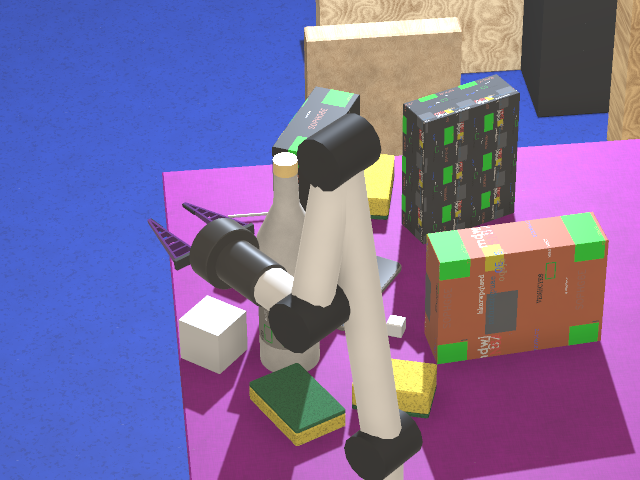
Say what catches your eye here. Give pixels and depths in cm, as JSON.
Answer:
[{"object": "box", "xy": [515, 287], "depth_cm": 273.0}]

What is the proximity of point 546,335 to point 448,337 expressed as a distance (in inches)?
5.14

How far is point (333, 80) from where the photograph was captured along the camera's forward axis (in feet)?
14.566

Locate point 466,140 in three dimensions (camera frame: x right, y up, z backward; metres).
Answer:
(0.196, 0.133, -2.927)

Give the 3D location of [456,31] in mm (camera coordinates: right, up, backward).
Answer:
(274, 419, -4405)

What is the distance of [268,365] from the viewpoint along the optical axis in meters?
2.768

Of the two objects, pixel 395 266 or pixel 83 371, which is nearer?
pixel 395 266

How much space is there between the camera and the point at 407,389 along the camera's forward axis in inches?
105.36

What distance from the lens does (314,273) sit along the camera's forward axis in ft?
7.564

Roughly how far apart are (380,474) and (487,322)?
15.14 inches

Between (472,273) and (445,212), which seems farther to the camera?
(445,212)

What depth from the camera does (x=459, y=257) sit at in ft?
8.834

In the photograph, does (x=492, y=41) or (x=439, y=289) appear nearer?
(x=439, y=289)

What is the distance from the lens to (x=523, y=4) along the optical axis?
16.345 feet

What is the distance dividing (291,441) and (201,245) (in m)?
0.344

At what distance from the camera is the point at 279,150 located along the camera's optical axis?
2804mm

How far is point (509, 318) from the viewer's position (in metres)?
2.757

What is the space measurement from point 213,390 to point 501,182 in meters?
0.535
